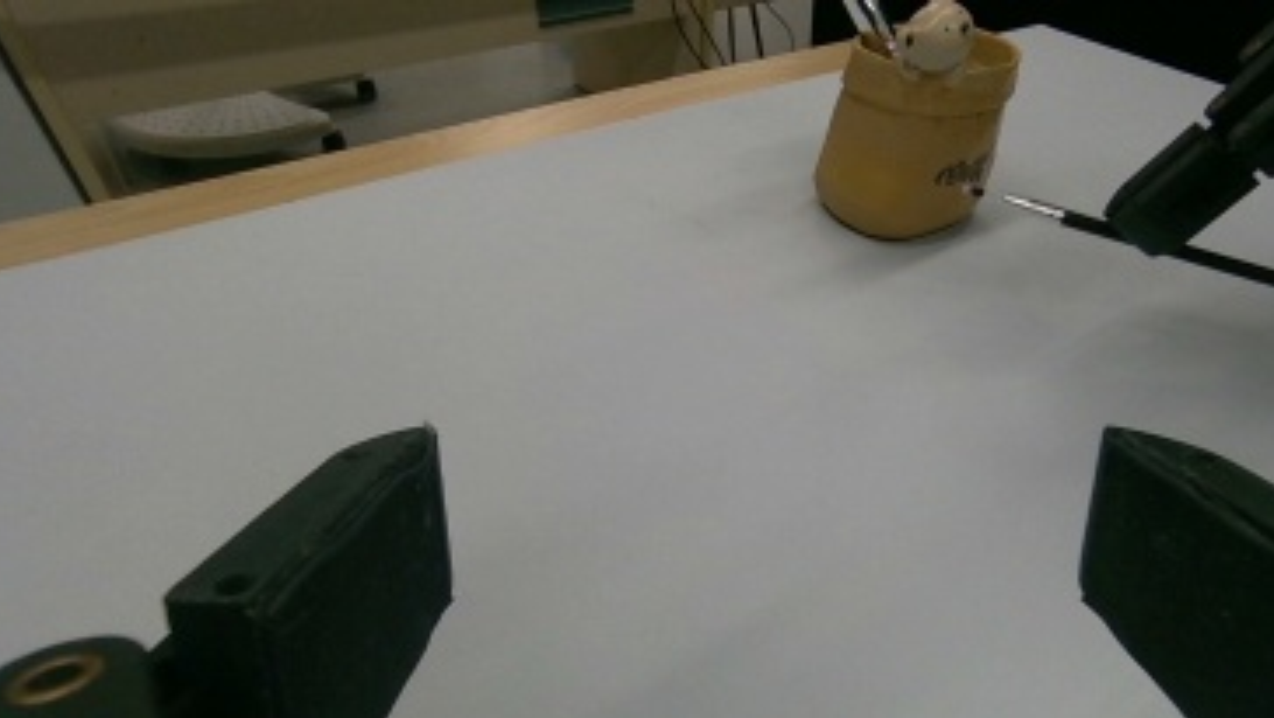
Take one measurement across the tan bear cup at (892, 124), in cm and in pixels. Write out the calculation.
Actual span: about 7.4 cm
Endpoints: (837, 108), (992, 153)
Apparent span = sqrt((992 - 837)^2 + (153 - 108)^2) = 161 px
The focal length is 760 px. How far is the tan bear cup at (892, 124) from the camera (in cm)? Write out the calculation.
Distance = focal length * actual span / apparent span = 760 * 7.4 / 161 = 34.9 cm
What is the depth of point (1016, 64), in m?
0.333
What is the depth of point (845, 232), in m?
0.371
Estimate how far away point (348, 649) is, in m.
0.072
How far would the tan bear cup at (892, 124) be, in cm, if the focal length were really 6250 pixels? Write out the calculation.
Distance = focal length * actual span / apparent span = 6250 * 7.4 / 161 = 287.3 cm
